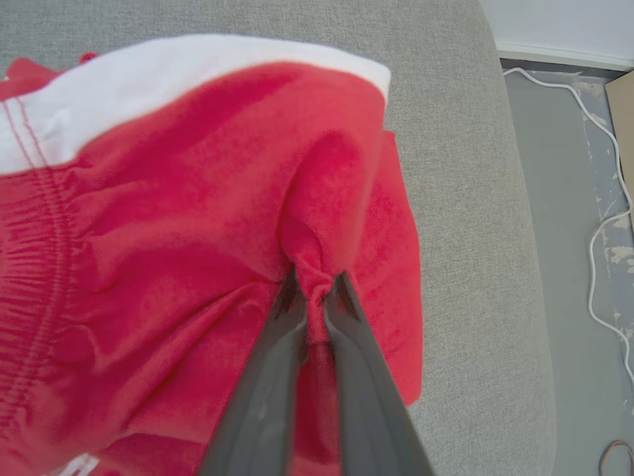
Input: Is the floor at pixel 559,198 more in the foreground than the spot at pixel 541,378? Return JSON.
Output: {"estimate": false}
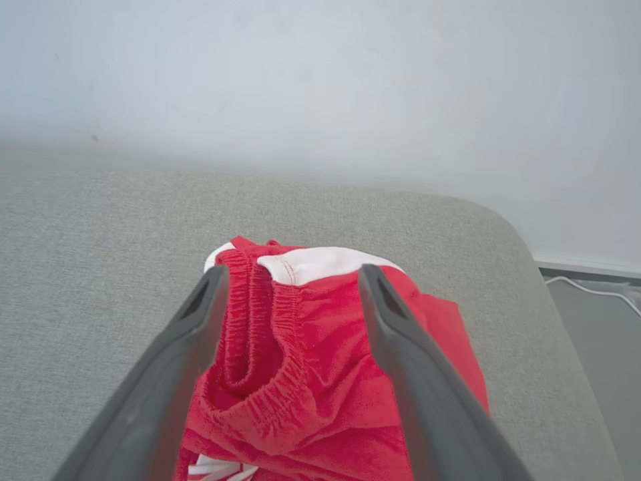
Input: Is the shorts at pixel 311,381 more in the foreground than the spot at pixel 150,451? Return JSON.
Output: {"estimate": false}
